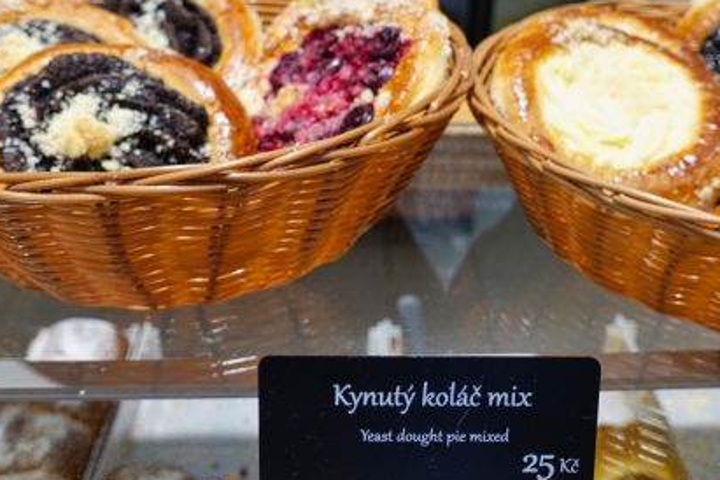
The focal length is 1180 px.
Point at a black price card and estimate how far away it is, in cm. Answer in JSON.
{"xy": [428, 454], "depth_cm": 32.9}
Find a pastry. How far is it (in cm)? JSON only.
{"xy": [98, 112], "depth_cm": 37.4}
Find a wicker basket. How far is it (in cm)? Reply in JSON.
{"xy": [148, 204], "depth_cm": 33.0}
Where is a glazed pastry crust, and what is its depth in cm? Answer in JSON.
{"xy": [151, 63], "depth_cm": 39.0}
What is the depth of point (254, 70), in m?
0.44
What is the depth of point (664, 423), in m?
0.44
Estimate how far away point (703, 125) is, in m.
0.39
